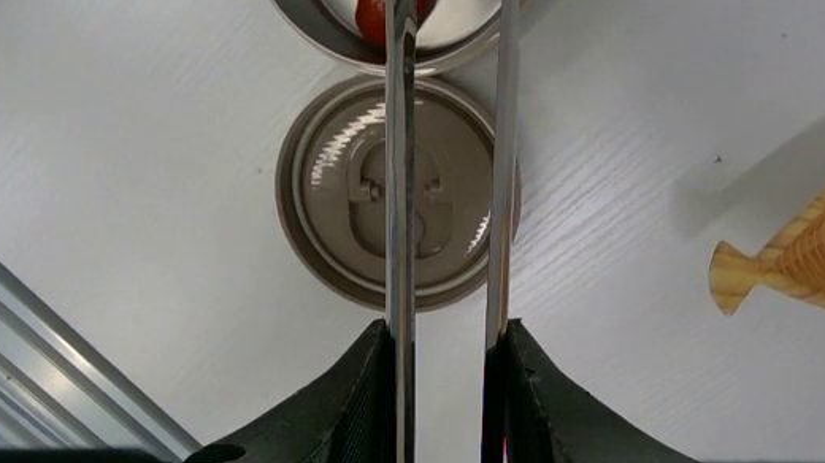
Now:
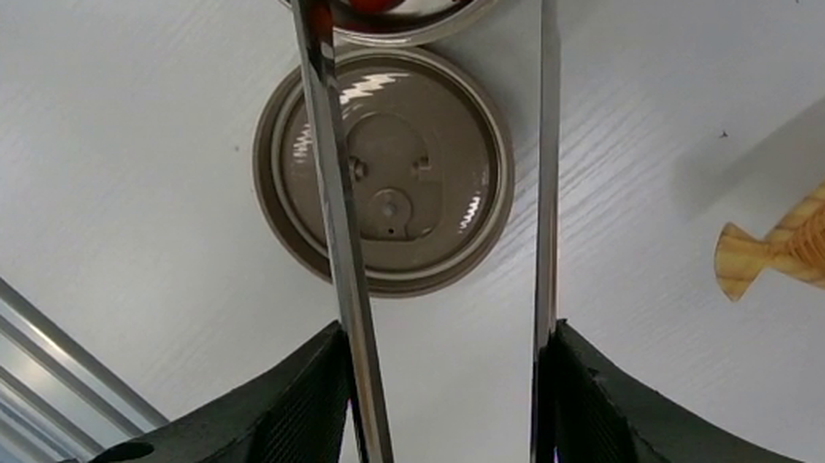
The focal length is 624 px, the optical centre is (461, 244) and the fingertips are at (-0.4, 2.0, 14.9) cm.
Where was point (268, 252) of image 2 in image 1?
[286, 268]
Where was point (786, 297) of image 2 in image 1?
[779, 312]
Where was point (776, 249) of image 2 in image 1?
[767, 266]
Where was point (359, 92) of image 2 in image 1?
[373, 119]
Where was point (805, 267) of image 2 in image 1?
[795, 284]
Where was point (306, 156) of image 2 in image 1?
[323, 177]
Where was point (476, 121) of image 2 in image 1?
[485, 146]
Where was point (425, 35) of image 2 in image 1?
[437, 66]
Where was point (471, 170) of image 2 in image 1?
[481, 192]
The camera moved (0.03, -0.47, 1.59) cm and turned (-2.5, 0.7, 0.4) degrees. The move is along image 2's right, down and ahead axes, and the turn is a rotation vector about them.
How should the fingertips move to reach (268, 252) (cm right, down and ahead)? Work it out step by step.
In image 1: (286, 268)
Lens distortion: small, but there's too little parallax to triangulate reliably
Estimated depth ≈ 31.0 cm
Right of the camera = (x − centre x) × depth ÷ focal length = (268 − 461) × 31.0 ÷ 624 = -9.6 cm
Down from the camera = (y − centre y) × depth ÷ focal length = (252 − 244) × 31.0 ÷ 624 = 0.4 cm
Offset = (right, down, depth) − fingertips = (-9.6, 0.4, 31.0) − (-0.4, 2.0, 14.9) = (-9.2, -1.6, 16.1) cm
Between the fingers? no
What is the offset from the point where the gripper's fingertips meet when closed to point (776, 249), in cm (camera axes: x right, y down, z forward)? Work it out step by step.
In image 1: (767, 266)
Lens distortion: small
Without the rotation = (767, 266) rotated by (2.5, -0.7, -0.4) degrees = (757, 237)
Shift in x = 757 − 776 = -19 px
Pixels from centre = 757 − 461 = 296 px
Depth = (focal length × move right − pixels from centre × move ahead) ÷ shift = (624 × 0.03 − 296 × 1.59) ÷ (-19) = (18.72 − 470.64) ÷ (-19) = -451.92 ÷ (-19) = 23.8 cm
Right of the camera = (x − centre x) × depth ÷ focal length = (776 − 461) × 23.8 ÷ 624 = 12.0 cm
Down from the camera = (y − centre y) × depth ÷ focal length = (249 − 244) × 23.8 ÷ 624 = 0.2 cm
Offset = (right, down, depth) − fingertips = (12.0, 0.2, 23.8) − (-0.4, 2.0, 14.9) = (12.4, -1.8, 8.9) cm
Between the fingers? no
